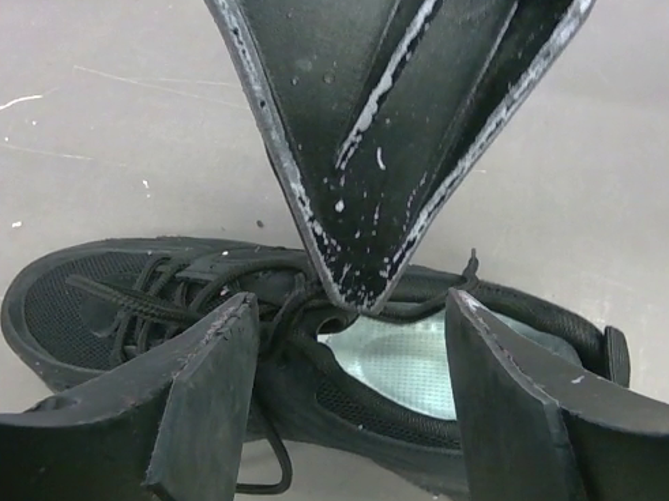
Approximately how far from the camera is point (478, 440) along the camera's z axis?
0.11 m

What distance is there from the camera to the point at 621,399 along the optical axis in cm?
7.6

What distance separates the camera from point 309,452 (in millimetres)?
265

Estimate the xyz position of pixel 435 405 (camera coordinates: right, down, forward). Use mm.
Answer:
(37, 57, 195)

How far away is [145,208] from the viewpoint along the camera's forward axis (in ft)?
1.10

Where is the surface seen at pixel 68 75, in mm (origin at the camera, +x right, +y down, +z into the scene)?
(-196, -129, 391)

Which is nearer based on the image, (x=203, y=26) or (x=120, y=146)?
(x=120, y=146)

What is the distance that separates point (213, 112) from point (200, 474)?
0.994 ft

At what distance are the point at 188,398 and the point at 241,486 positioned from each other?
0.20m

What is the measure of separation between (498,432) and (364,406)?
0.09 meters

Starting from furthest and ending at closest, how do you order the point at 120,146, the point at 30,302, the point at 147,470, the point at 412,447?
the point at 120,146
the point at 30,302
the point at 412,447
the point at 147,470

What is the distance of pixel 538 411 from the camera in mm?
73

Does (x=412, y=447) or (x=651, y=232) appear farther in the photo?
(x=651, y=232)

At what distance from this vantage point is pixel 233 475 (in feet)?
0.40

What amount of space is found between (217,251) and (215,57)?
205 millimetres

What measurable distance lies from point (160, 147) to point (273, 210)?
0.311 ft

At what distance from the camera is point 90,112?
1.227ft

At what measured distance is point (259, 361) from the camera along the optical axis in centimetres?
18.0

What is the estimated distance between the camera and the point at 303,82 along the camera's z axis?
0.10 metres

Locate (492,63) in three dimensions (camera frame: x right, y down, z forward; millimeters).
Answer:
(30, -36, 100)

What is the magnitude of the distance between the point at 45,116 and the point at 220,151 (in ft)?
0.45

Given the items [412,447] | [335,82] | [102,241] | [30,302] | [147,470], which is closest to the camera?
[147,470]

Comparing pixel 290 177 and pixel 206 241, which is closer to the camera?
pixel 290 177
